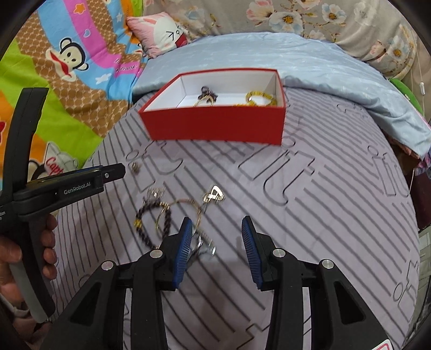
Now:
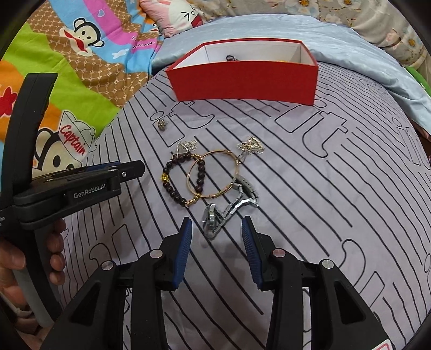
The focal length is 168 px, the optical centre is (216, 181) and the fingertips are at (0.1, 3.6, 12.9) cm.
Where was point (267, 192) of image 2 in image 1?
[224, 242]
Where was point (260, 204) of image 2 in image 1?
[217, 252]
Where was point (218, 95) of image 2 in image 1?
[189, 136]
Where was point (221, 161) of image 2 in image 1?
[186, 209]
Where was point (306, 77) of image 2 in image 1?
[273, 119]
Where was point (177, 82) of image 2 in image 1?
[149, 124]
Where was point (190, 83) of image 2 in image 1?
[162, 125]
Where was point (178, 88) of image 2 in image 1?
[151, 129]
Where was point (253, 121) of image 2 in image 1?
[218, 167]
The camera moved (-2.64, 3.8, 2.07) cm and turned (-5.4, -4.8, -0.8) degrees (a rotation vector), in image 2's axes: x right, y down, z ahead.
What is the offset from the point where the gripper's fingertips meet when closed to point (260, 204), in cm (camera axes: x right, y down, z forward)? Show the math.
Same point in image 1: (217, 252)
Lens distortion: small
With the camera's turn undone = (217, 252) rotated by (5.4, 4.8, 0.8) degrees = (230, 234)
Shift in x = 230 - 260 = -30 px
Pixels from centre = 230 - 216 = 14 px
Depth = (focal length * move right - pixels from centre * move ahead) / shift = (168 * (-2.64) - 14 * 2.07) / (-30) = (-443.52 - 28.98) / (-30) = -472.5 / (-30) = 15.8 cm
Right of the camera ≈ 4.3 cm
Down from the camera ≈ 2.3 cm
From the fingertips = (right, down, depth) - fingertips = (4.3, 2.3, 15.8) - (0.1, 3.6, 12.9) = (4.2, -1.3, 2.9) cm
Between the fingers? no
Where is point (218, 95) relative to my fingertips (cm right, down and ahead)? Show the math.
Same point in image 1: (189, 136)
Lens distortion: too large to triangulate
Depth ≈ 23.9 cm
Right of the camera ≈ 0.4 cm
Down from the camera ≈ -13.6 cm
From the fingertips = (right, down, depth) - fingertips = (0.4, -13.6, 23.9) - (0.1, 3.6, 12.9) = (0.3, -17.2, 11.0) cm
Between the fingers? no
